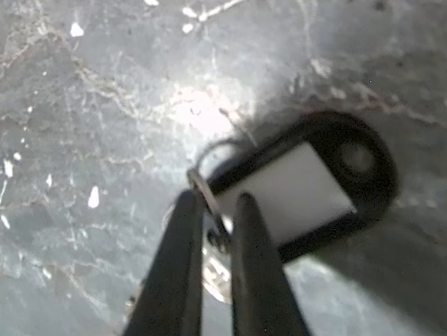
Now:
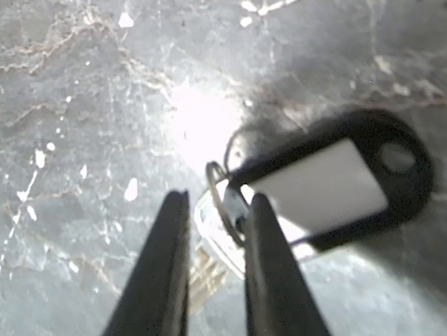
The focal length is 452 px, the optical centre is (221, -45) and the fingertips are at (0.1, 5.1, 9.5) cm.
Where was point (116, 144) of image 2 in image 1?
[76, 153]
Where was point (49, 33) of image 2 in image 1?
[7, 45]
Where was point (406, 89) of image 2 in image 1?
[342, 92]
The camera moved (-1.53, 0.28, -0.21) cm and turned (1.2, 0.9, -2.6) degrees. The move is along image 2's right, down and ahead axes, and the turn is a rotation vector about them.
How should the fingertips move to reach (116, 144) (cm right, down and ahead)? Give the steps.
Same point in image 1: (76, 153)
Lens distortion: small
With the camera's turn undone = (76, 153) rotated by (-1.2, -0.9, 2.6) degrees = (58, 158)
Disparity in x = 58 - 116 = -58 px
Pixels from centre = 58 - 221 = -163 px
Depth = (focal length × move right - pixels from centre × move ahead) / disparity = (452 × (-1.53) - (-163) × (-0.21)) / (-58) = (-691.56 - 34.23) / (-58) = -725.79 / (-58) = 12.5 cm
Right of the camera ≈ -2.9 cm
Down from the camera ≈ 4.9 cm
From the fingertips = (right, down, depth) - fingertips = (-2.9, 4.9, 12.5) - (0.1, 5.1, 9.5) = (-3.0, -0.2, 3.0) cm
Between the fingers? no
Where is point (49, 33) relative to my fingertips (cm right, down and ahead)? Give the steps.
Same point in image 1: (7, 45)
Lens distortion: small
With the camera's turn undone = (7, 45) rotated by (-1.2, -0.9, 2.6) degrees = (-7, 46)
Disparity in x = -7 - 49 = -56 px
Pixels from centre = -7 - 221 = -228 px
Depth = (focal length × move right - pixels from centre × move ahead) / disparity = (452 × (-1.53) - (-228) × (-0.21)) / (-56) = (-691.56 - 47.88) / (-56) = -739.44 / (-56) = 13.2 cm
Right of the camera ≈ -5.0 cm
Down from the camera ≈ 2.1 cm
From the fingertips = (right, down, depth) - fingertips = (-5.0, 2.1, 13.2) - (0.1, 5.1, 9.5) = (-5.1, -3.0, 3.7) cm
Between the fingers? no
